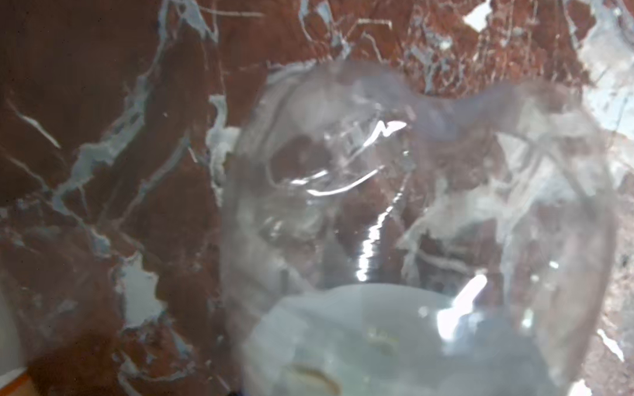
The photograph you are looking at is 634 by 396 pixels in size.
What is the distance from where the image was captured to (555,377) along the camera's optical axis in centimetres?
9.4

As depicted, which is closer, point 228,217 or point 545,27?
point 545,27

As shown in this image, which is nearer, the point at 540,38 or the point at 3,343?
the point at 540,38

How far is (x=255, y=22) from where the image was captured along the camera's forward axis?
0.10 metres

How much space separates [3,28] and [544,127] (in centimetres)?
14.9

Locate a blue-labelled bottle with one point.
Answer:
(417, 231)

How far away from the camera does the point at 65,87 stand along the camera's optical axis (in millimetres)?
123

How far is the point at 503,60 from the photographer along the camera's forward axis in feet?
0.29

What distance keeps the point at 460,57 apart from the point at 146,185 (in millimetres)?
92

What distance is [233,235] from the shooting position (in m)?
0.11

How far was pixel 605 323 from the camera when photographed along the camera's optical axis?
9.0cm

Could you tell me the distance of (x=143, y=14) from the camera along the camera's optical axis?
0.372ft

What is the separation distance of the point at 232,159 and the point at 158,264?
3.7cm

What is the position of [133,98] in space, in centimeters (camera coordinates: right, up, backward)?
(-4.9, 2.6, -11.8)

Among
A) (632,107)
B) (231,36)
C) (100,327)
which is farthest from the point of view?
(100,327)

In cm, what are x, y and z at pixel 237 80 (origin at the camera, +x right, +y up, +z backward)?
(-2.0, 2.9, -10.9)

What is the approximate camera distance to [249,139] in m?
0.11

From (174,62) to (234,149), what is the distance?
0.03 meters
